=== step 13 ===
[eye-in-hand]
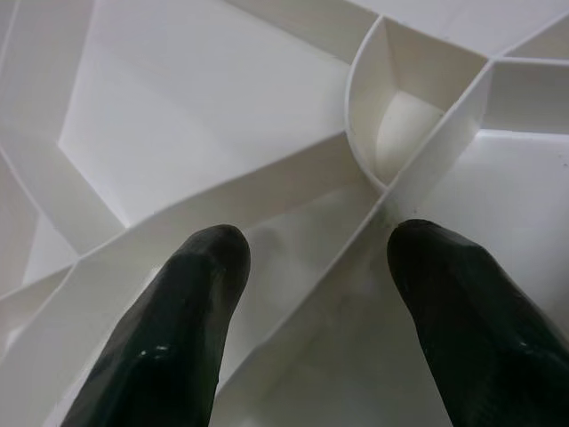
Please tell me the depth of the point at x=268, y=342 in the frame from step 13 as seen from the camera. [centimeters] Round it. 10
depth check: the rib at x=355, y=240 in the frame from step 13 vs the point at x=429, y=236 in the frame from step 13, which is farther rib at x=355, y=240 in the frame from step 13
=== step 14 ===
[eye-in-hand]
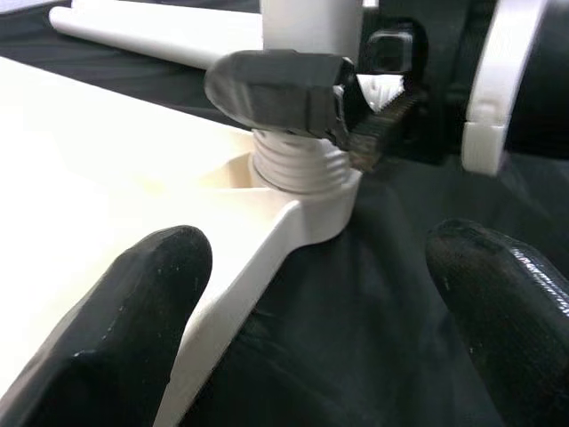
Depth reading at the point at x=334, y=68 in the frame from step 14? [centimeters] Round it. 10
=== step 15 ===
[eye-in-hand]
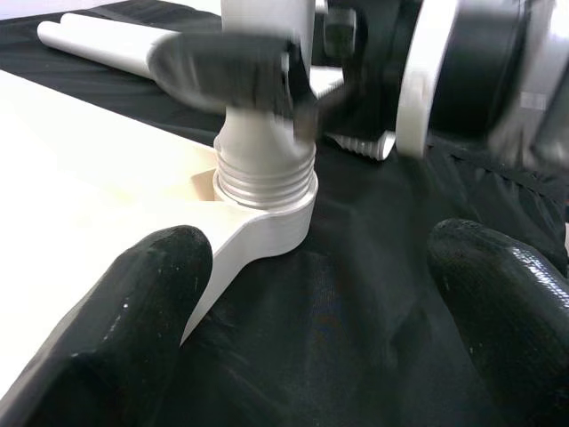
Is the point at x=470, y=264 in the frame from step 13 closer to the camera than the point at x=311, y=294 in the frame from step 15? Yes
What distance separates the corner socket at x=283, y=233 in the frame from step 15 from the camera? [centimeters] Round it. 18
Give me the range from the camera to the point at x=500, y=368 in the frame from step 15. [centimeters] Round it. 7
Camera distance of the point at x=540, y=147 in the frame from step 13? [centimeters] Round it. 11
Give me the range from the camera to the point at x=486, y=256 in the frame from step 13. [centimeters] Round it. 7
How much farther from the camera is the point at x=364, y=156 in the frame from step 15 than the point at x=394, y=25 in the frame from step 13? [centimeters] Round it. 11
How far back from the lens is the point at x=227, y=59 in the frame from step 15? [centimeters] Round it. 10
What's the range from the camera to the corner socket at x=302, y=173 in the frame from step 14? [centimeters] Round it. 16
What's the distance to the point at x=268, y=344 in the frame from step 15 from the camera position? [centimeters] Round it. 15
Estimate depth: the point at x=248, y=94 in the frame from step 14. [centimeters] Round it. 12
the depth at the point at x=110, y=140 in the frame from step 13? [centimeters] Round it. 19
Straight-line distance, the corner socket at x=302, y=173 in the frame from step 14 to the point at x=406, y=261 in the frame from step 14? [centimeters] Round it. 7
